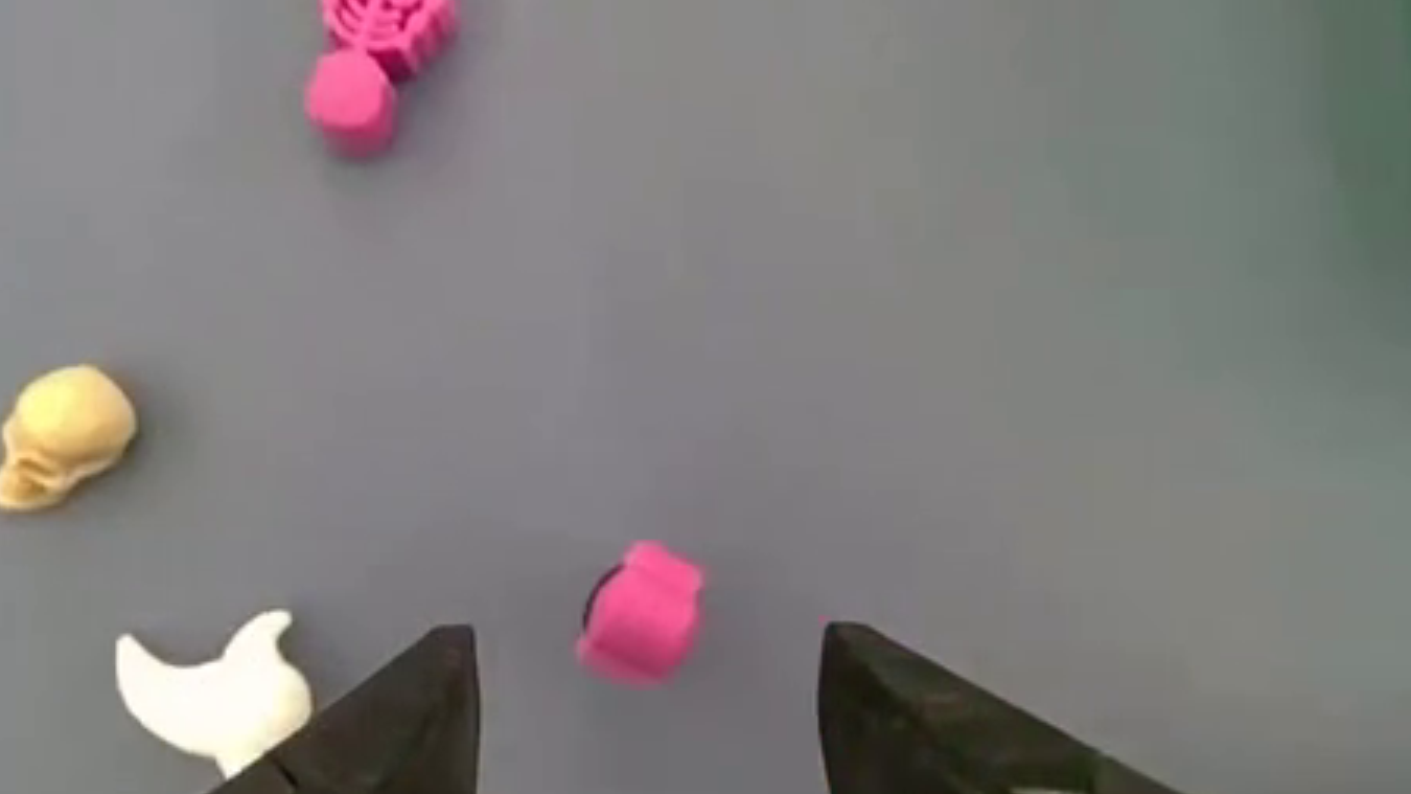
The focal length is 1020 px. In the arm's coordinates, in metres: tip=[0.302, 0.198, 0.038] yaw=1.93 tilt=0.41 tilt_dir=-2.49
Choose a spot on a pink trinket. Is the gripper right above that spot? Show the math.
Pink trinket: pixel (641, 616)
Where the gripper would land: (660, 663)
Error right in the image ≈ -0.002 m
Error up in the image ≈ 0.006 m
Image right, in the arm's axes = (cos(yaw), sin(yaw)) = (cos(1.93), sin(1.93)) = (-0.352, 0.936)
Image up, in the arm's axes = (-sin(yaw), cos(yaw)) = (-0.936, -0.352)
Move = error right × image right + error up × image up = -0.002 × (-0.352, 0.936) + 0.006 × (-0.936, -0.352) = (-0.005, -0.004) m
New position = tip + move = (0.302, 0.198) + (-0.005, -0.004) = (0.297, 0.194) m
Length of the move = √((-0.005)² + (-0.004)²) = 0.006 m
Lined up (within 0.02 m)? 0.006 < 0.02, so yes
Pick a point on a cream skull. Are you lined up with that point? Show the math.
Cream skull: pixel (61, 437)
Where the gripper would land: (660, 663)
Error right in the image ≈ -0.084 m
Error up in the image ≈ 0.028 m
Image right, in the arm's axes = (cos(yaw), sin(yaw)) = (cos(1.93), sin(1.93)) = (-0.352, 0.936)
Image up, in the arm's axes = (-sin(yaw), cos(yaw)) = (-0.936, -0.352)
Move = error right × image right + error up × image up = -0.084 × (-0.352, 0.936) + 0.028 × (-0.936, -0.352) = (0.003, -0.088) m
New position = tip + move = (0.302, 0.198) + (0.003, -0.088) = (0.305, 0.110) m
Length of the move = √(0.003² + (-0.088)²) = 0.088 m
Lined up (within 0.02 m)? 0.088 ≥ 0.02, so no
